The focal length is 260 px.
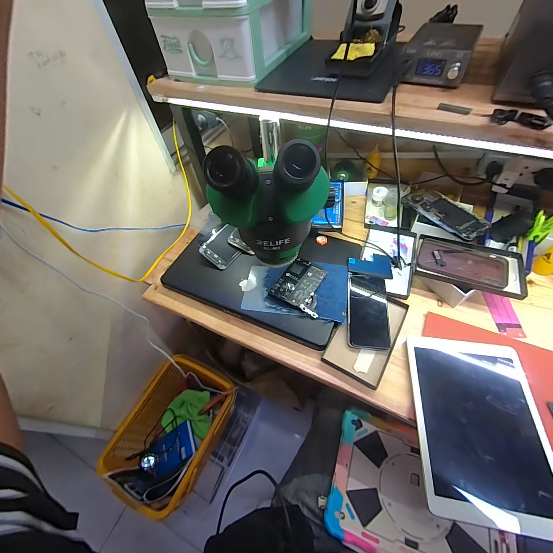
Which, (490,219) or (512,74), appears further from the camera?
(490,219)

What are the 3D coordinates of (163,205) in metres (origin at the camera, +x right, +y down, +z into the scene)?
(-0.277, -0.175, 0.643)

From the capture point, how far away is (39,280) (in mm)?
450

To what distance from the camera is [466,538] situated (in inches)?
14.94

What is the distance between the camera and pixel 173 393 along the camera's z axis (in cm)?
86.4

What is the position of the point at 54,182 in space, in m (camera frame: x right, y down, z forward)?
(-0.361, -0.154, 0.426)

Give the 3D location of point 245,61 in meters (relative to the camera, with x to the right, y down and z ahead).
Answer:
(-0.047, -0.322, 0.393)

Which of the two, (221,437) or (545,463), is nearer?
(545,463)

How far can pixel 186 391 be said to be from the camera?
2.871 feet

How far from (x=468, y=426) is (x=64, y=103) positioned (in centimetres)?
77.5

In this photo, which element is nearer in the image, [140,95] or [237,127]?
[140,95]

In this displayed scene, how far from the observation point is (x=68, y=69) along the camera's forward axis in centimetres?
39.8

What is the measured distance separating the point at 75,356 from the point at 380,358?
0.612 m

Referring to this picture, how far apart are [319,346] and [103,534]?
99.3 cm

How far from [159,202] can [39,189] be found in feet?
0.801

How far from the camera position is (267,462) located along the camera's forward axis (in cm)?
83.6

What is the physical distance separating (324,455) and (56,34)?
2.571 ft

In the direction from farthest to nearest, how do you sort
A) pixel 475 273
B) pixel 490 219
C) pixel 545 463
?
1. pixel 490 219
2. pixel 475 273
3. pixel 545 463

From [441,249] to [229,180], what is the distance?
0.468 meters

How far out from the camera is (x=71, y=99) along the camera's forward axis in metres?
0.416

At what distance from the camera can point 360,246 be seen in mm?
574

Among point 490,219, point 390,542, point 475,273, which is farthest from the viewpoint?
point 490,219

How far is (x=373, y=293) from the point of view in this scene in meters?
0.501
